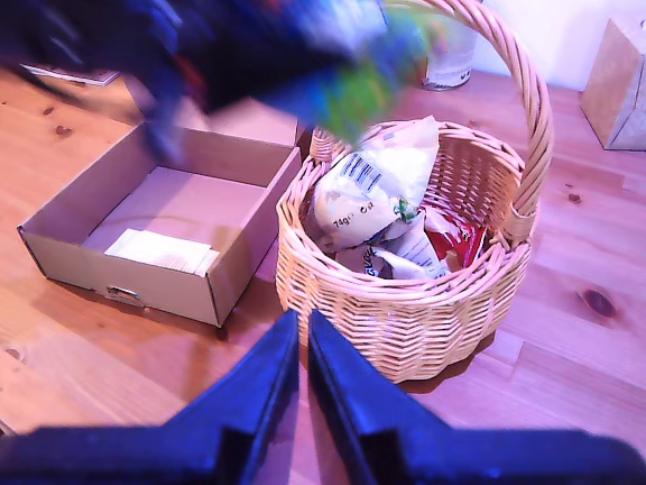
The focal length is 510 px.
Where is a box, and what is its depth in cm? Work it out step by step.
Location: (615, 94)
Edge pixels: (613, 19), (613, 148)
Apparent span = 148 - 19 = 129 px
Physical span ~ 15.6 cm
Depth = focal length * physical span / apparent span = 510 * 15.6 / 129 = 61.7 cm
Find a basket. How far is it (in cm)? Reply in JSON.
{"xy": [413, 327], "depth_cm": 32.7}
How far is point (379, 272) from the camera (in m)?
0.385
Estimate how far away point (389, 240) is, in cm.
38.6
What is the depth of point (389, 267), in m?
0.383
